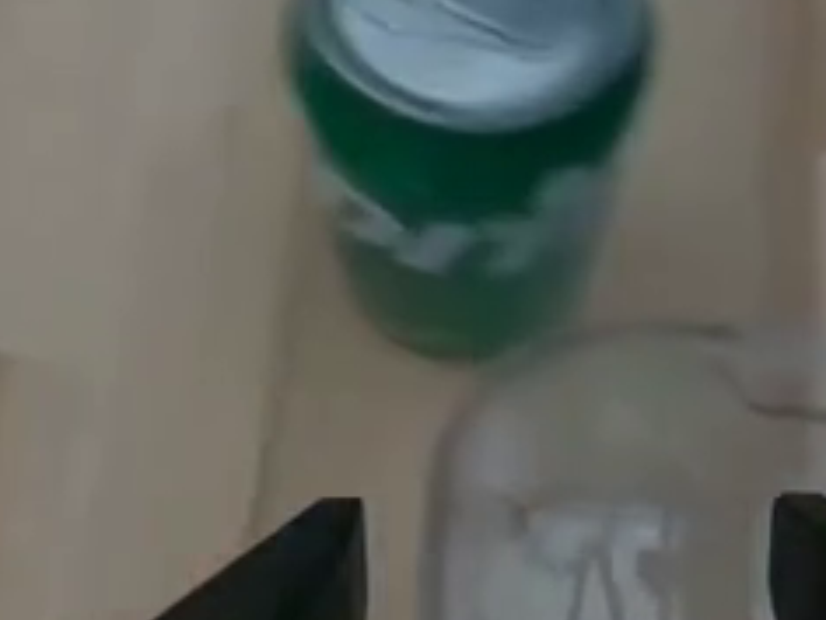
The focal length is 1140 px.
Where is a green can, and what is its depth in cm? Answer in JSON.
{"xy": [470, 15], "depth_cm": 18.2}
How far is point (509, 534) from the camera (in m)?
0.280
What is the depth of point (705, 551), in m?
0.278
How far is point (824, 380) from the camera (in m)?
0.290
